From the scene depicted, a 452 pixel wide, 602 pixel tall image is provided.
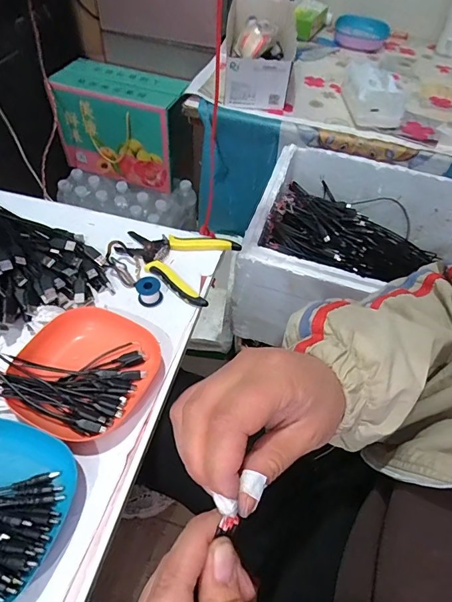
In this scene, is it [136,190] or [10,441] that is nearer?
[10,441]

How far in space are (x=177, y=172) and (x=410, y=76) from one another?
2.085 feet

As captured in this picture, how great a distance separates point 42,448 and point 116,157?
33.57 inches

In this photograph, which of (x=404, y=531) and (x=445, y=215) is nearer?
(x=404, y=531)

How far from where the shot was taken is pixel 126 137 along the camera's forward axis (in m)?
0.967

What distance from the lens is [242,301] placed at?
2.151 feet

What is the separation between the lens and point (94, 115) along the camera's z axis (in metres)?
0.955

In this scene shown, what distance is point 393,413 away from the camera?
262mm

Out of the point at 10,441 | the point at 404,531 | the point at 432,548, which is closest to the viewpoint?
the point at 432,548

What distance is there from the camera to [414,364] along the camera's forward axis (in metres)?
0.260

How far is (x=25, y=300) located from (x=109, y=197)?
0.673 metres

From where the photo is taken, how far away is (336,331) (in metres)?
0.268

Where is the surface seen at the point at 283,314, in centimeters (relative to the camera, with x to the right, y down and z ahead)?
(9.7, 2.3, 65.7)

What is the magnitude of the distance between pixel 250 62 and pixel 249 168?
0.665 ft

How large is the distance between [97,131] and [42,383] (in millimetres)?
802

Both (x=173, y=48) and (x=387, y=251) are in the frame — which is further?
(x=173, y=48)

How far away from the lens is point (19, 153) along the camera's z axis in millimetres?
878

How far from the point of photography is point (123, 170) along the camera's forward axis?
1.055 metres

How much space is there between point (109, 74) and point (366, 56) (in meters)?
0.638

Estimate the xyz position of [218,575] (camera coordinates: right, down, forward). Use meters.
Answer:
(-0.004, 0.130, 0.184)

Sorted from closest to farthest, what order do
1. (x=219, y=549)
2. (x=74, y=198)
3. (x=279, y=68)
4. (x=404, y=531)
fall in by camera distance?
1. (x=219, y=549)
2. (x=404, y=531)
3. (x=279, y=68)
4. (x=74, y=198)

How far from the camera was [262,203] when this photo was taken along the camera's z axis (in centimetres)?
66.8

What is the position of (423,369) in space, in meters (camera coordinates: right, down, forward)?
(0.132, 0.046, 0.260)
